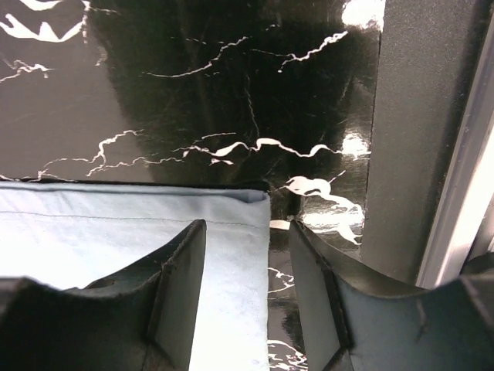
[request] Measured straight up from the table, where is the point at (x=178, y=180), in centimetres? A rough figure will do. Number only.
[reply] 0
